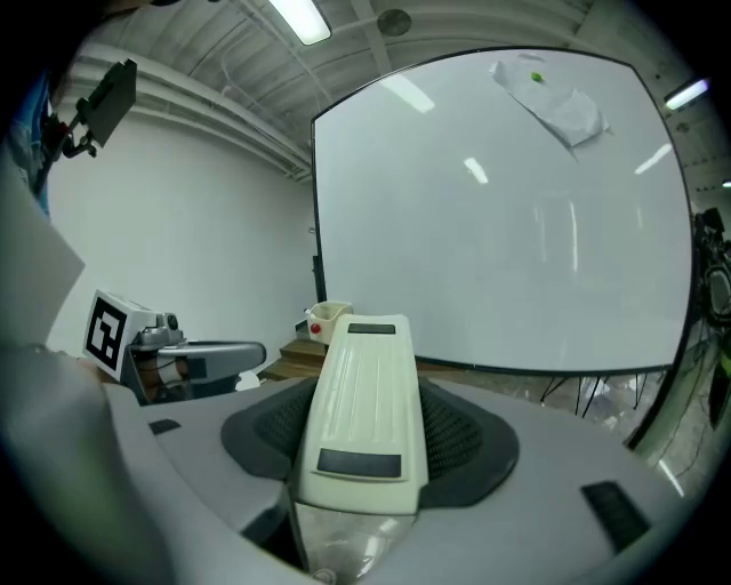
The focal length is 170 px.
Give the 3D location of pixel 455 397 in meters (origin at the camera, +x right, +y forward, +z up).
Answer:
(0.044, 0.072, -0.052)

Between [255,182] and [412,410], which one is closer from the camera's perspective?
[412,410]

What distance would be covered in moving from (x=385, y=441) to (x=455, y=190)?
45.3 centimetres

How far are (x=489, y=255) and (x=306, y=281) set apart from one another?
2572 millimetres

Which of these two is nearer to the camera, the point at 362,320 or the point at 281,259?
the point at 362,320

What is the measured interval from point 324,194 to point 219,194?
163.2 centimetres

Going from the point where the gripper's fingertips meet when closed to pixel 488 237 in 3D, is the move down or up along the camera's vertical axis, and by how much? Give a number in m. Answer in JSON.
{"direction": "up", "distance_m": 0.171}

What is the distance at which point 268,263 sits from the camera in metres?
1.942

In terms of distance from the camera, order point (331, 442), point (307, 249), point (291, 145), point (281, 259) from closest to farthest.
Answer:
1. point (331, 442)
2. point (291, 145)
3. point (281, 259)
4. point (307, 249)

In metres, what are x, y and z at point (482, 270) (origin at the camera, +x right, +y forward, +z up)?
(0.260, 0.341, 0.047)

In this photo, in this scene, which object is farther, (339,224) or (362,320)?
(339,224)

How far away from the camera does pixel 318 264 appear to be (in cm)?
61.0

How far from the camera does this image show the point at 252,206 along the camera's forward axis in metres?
1.679

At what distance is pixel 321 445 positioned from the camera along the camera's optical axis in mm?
67

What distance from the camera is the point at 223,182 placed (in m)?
1.290

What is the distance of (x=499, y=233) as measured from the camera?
308mm

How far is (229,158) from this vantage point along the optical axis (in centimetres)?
128.6

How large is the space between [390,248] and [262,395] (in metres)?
0.436

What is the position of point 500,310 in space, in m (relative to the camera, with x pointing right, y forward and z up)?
(0.304, 0.330, -0.043)

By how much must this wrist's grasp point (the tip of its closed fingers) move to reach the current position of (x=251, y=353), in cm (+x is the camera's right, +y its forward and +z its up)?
(-10.3, 3.7, -0.7)

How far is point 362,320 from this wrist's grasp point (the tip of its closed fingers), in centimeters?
3.6

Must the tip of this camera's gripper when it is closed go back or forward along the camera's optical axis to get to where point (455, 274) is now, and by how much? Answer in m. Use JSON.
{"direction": "forward", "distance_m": 0.270}

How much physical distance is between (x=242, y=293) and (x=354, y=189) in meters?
1.723

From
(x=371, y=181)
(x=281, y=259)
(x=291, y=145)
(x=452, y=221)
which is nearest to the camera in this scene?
(x=452, y=221)

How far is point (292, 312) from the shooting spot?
2304mm

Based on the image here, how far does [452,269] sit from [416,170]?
0.264m

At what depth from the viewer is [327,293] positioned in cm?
61.8
